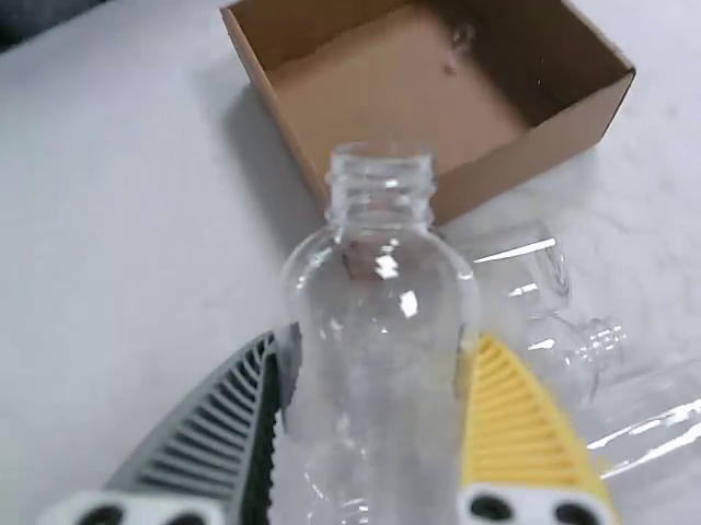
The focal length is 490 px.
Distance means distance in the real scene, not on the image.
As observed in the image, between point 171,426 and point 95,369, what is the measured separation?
176 mm

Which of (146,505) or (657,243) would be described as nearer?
(146,505)

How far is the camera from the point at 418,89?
0.995ft

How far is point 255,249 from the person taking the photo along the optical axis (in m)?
0.272

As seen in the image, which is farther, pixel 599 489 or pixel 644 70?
pixel 644 70

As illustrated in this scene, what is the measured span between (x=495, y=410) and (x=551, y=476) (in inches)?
0.82

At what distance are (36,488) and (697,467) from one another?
294mm

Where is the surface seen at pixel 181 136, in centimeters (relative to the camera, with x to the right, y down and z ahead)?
(-10.7, -8.0, 31.0)

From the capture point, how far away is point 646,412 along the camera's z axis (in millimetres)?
218

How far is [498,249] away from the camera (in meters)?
0.257

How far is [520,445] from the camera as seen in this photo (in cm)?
10.1

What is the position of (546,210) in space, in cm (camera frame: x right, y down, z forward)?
(10.3, -2.8, 26.4)

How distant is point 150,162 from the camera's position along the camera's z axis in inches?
11.95

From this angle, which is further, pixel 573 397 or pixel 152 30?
pixel 152 30

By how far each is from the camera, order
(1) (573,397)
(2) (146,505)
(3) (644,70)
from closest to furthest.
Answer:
1. (2) (146,505)
2. (1) (573,397)
3. (3) (644,70)

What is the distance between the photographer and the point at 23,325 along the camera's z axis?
267 mm

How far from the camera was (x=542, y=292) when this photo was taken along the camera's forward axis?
0.245 m

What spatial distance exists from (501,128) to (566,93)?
0.038 meters

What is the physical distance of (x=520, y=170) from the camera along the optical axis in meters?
0.256

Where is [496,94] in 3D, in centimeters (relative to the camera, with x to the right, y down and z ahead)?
(8.6, -10.1, 29.6)

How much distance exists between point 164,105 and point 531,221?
0.782ft

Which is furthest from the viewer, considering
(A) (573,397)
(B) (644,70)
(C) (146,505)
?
(B) (644,70)

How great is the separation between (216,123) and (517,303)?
21.0 centimetres
